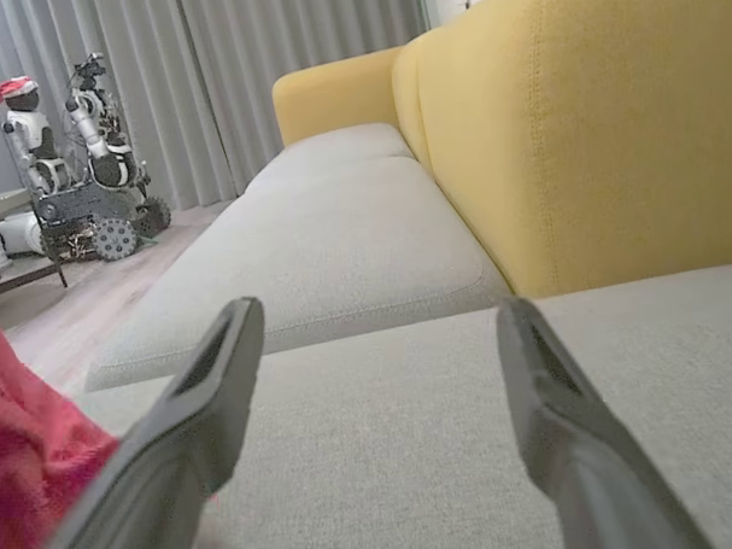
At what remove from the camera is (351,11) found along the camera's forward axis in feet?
11.727

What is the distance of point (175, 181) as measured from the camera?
387.0 centimetres

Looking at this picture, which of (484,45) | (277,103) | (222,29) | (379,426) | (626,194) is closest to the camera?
(379,426)

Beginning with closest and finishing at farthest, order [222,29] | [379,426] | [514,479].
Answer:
[514,479] < [379,426] < [222,29]

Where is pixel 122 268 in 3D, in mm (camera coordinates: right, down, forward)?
(-1101, -27, 2701)

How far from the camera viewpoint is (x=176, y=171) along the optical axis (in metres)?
3.852

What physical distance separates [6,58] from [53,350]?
2704 mm

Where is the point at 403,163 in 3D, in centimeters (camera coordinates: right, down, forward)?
(10.1, -29.7, 158.4)

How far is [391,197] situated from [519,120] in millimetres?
527

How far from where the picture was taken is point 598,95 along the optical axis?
587 millimetres

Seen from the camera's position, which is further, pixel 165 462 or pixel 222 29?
pixel 222 29

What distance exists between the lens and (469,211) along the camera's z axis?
1013 millimetres

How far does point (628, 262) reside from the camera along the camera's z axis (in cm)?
64.2

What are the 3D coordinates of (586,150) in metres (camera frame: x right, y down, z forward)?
(0.227, -0.128, 0.605)

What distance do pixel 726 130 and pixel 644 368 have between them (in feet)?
1.147

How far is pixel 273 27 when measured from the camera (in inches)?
141.78

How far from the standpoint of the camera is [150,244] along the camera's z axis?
10.063ft

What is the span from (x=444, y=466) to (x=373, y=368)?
13.9 centimetres

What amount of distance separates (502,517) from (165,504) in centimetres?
25.5

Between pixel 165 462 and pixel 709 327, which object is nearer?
pixel 165 462

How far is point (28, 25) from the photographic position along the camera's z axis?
3597 mm

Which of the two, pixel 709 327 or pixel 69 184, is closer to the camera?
pixel 709 327

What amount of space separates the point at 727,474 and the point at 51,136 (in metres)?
3.966
